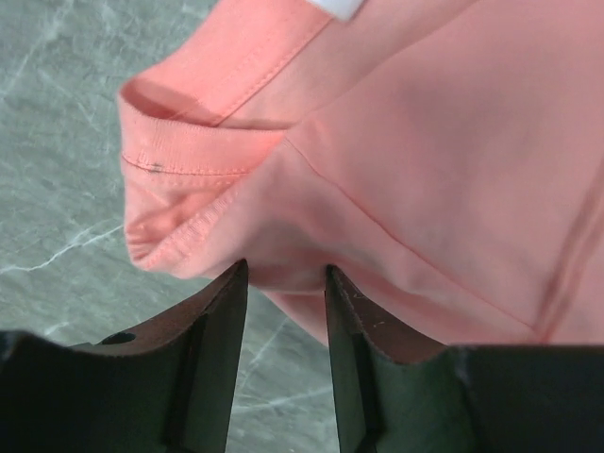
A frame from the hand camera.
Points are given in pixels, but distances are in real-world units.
### What distance is there between the point at (560, 168) and the point at (449, 413)? Use a full sentence.
Between the point at (560, 168) and the point at (449, 413), the distance is 11 cm.

### What distance is there between the point at (273, 273) and the point at (511, 379)? Use a full sentence.
Between the point at (273, 273) and the point at (511, 379), the distance is 13 cm.

### What distance is there between the point at (304, 203) and the point at (205, 82)? Use a full sentence.
Between the point at (304, 203) and the point at (205, 82), the distance is 5 cm.

### From the camera, how far is the point at (304, 203)? Use a full sentence.
From the viewpoint of this photo, the point at (304, 203) is 13 cm away.

### By what amount is the point at (273, 273) deeper than the point at (560, 168)? Use a full sentence.
From the camera, the point at (273, 273) is more distant than the point at (560, 168) by 4 cm.

### What's the z-distance of the point at (205, 82) from the camera? Use a full sentence.
In camera coordinates, the point at (205, 82) has a depth of 12 cm.

